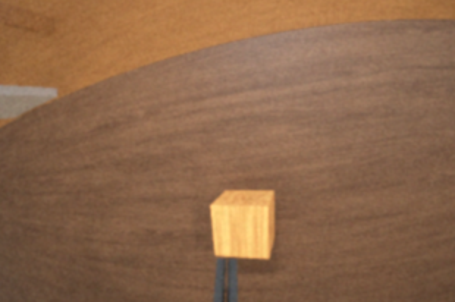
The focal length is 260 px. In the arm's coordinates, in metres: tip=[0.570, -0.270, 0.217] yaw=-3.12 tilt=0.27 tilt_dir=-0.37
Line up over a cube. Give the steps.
Cube: at (244, 223)
Spot straight below the gripper: (268, 183)
Offset right in the picture ~ -0.016 m
Offset up in the picture ~ -0.028 m
Picture right, in the arm's axes = (cos(yaw), sin(yaw)) = (cos(-3.12), sin(-3.12)) = (-1.000, -0.022)
Picture up, in the arm's axes = (-sin(yaw), cos(yaw)) = (0.022, -1.000)
Move = offset right * picture right + offset up * picture up = -0.016 * (-1.000, -0.022) + (-0.028) * (0.022, -1.000) = (0.015, 0.028) m
Goal = tip + move = (0.570, -0.270) + (0.015, 0.028) = (0.585, -0.242) m
Length of the move = sqrt(0.015**2 + 0.028**2) = 0.032 m
Lined up to begin with (within 0.02 m)? 0.032 >= 0.02, so no
